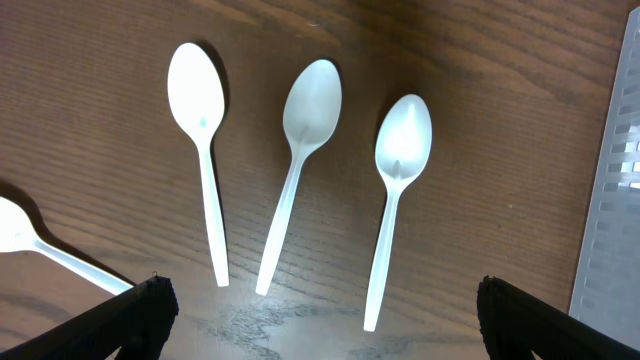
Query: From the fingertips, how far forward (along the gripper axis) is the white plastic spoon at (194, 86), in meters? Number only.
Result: 0.16
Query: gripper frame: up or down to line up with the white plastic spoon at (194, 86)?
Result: up
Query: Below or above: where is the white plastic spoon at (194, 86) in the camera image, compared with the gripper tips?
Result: above
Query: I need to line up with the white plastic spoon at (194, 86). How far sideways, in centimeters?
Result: left 9
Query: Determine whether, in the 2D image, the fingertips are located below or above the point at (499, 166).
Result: below
